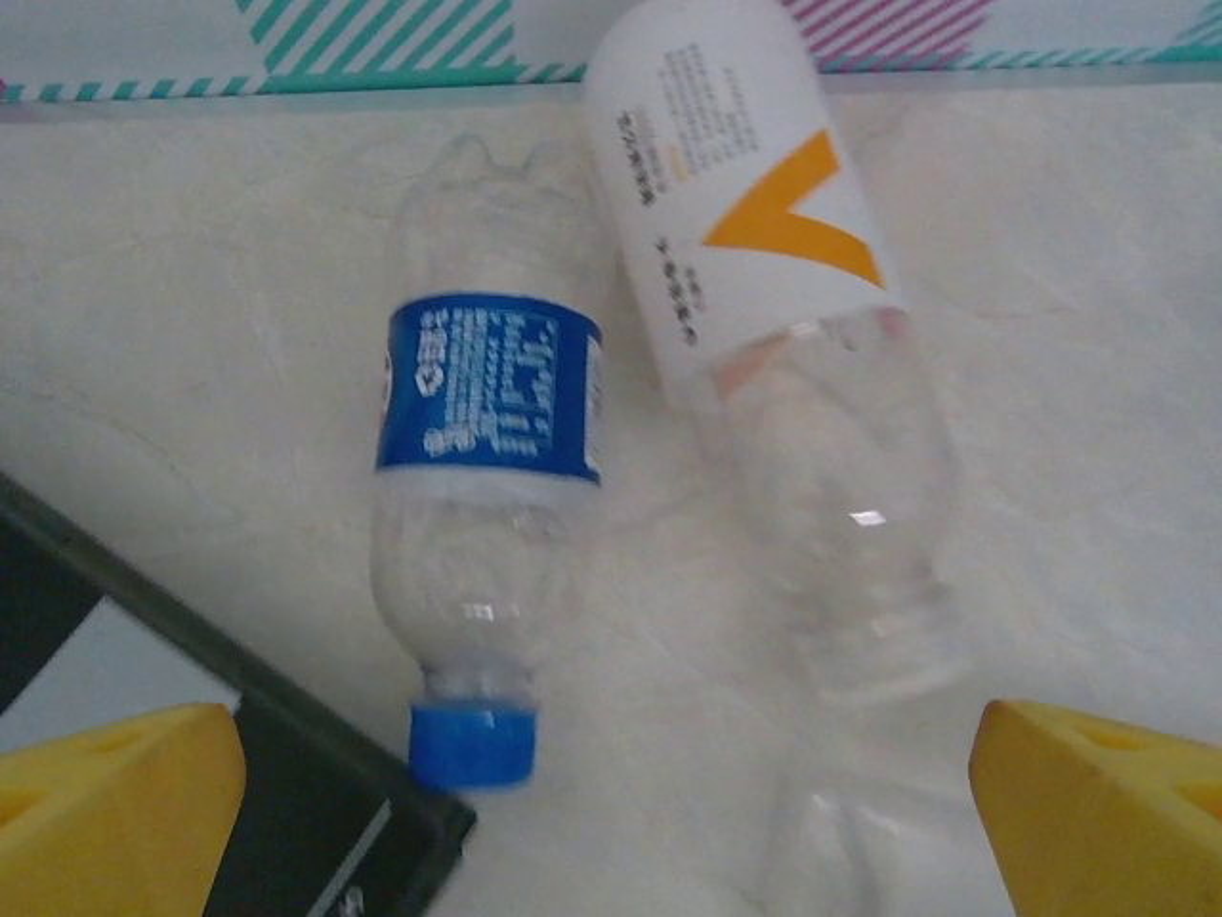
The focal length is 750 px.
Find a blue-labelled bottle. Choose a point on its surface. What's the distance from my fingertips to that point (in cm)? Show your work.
Where the fingertips would meet: at (606, 744), depth: about 9.3 cm
Blue-labelled bottle: at (487, 411), depth: about 17.0 cm
Forward = object depth - fingertip depth = 17.0 - 9.3 = 7.7 cm
Right of the fingertips: about -2.6 cm
Down from the fingertips: about -4.6 cm
Total distance = sqrt(forward^2 + right^2 + down^2) = sqrt(7.7^2 + (-2.6)^2 + (-4.6)^2) = 9.3 cm
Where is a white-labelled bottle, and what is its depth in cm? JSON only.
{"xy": [743, 190], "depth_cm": 17.7}
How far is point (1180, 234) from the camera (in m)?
0.265
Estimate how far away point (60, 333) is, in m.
0.227
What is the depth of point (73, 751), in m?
0.076
